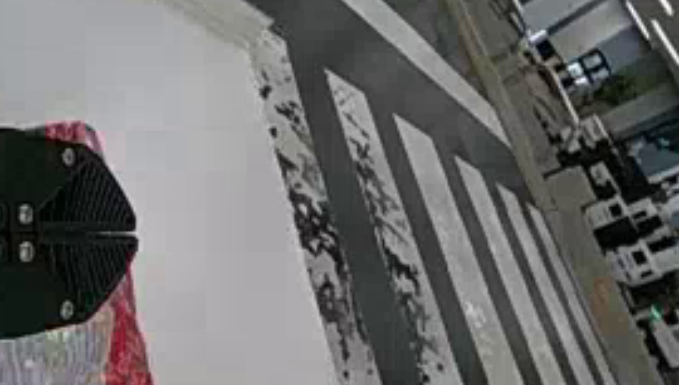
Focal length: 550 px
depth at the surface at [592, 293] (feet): 21
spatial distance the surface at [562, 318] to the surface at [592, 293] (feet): 6
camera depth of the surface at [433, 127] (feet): 13
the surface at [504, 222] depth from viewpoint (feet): 15
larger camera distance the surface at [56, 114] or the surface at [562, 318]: surface at [562, 318]
